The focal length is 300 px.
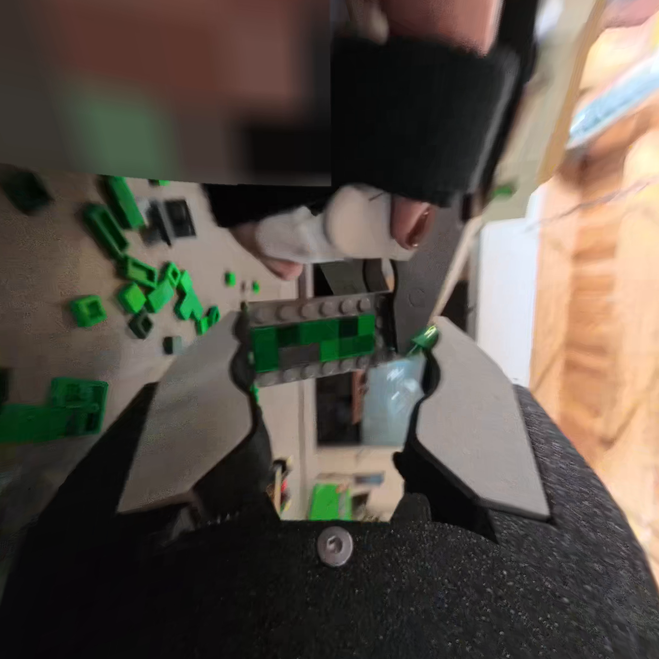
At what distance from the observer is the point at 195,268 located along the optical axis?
0.160 meters

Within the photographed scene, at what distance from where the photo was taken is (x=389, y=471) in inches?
163.07

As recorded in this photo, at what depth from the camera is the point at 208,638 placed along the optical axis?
3.9cm

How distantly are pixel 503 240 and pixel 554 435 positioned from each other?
429.3 cm

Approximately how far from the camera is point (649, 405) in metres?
2.499

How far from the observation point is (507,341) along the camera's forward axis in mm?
3780

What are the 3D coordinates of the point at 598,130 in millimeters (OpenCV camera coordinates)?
(2100, -1544, 2334)

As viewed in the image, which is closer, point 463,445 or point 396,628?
point 396,628

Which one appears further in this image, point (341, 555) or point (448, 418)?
point (448, 418)

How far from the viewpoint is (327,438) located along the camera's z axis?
4236 mm

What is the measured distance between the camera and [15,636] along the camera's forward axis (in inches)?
1.70

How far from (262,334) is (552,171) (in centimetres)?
50.9

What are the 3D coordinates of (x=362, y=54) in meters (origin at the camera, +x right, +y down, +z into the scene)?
(0.006, -0.050, 0.056)

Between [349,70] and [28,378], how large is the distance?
101 millimetres

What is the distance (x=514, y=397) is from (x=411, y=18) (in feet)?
0.280

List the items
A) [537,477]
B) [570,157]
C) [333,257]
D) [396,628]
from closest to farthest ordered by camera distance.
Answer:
[396,628] < [537,477] < [333,257] < [570,157]

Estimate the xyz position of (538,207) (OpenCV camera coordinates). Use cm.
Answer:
(249.4, -144.1, 355.6)

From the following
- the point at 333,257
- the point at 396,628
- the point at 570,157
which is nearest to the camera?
the point at 396,628

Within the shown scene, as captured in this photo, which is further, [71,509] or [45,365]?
[45,365]

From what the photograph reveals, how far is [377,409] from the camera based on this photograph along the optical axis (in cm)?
408.8

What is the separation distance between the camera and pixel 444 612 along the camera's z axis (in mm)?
41

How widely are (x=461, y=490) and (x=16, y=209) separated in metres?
0.120

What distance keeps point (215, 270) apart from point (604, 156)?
449.1 centimetres
